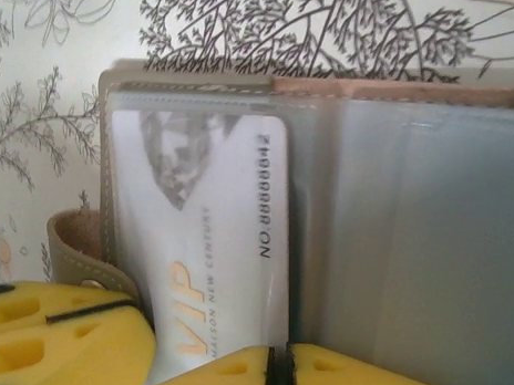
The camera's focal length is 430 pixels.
Query: which way to nudge the arm for the thin credit card, left or right
Result: left
Query: Before grasping, in my camera's picture, do I need to go up or down to point straight at the thin credit card?
Result: up
Query: How far must the end effector move forward until its tips are level with the thin credit card? Roughly is fine.
Result: about 2 cm
